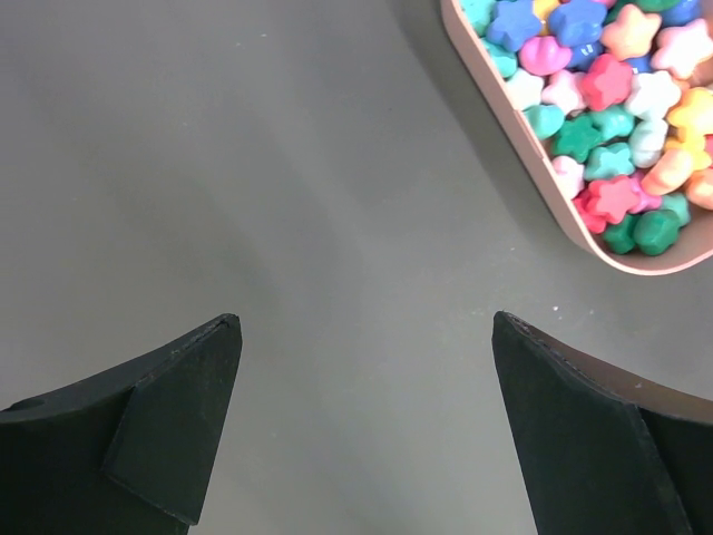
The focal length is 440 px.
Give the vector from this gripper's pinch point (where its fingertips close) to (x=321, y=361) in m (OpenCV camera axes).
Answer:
(-0.027, 0.040, 0.127)

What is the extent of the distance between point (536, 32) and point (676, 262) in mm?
128

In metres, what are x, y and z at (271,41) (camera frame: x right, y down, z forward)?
(-0.048, -0.121, 0.230)

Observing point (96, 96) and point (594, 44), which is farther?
point (96, 96)

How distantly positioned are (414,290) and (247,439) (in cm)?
15.5

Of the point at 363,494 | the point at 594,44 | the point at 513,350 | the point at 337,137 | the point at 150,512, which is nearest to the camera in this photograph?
the point at 150,512

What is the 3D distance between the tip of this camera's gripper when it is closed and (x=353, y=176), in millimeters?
120

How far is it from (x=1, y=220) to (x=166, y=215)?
10.7 cm

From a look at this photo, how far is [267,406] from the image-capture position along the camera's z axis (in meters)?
0.29

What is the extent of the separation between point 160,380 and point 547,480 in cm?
9.2

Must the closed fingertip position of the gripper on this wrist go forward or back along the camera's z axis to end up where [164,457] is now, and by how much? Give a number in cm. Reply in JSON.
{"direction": "back", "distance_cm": 5.4}

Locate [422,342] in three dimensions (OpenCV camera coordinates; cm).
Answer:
(3.7, 4.6, 26.8)

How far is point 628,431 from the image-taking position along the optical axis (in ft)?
0.23

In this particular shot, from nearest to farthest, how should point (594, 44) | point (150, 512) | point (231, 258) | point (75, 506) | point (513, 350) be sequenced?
point (75, 506) < point (150, 512) < point (513, 350) < point (594, 44) < point (231, 258)

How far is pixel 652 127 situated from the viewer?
0.21 m

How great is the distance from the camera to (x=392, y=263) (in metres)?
0.26

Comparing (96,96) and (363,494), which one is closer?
(96,96)

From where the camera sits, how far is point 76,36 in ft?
0.77

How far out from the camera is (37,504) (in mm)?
62

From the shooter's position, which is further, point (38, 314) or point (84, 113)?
point (38, 314)

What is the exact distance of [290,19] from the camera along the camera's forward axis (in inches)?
8.93

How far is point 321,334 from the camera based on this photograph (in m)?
0.27

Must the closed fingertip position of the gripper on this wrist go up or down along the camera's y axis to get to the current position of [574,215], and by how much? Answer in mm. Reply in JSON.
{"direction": "up", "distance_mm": 43}

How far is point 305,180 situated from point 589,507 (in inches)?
8.07

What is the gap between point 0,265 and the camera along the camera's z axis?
0.28m

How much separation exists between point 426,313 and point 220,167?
0.485ft

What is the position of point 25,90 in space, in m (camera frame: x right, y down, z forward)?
(-0.192, -0.101, 0.245)
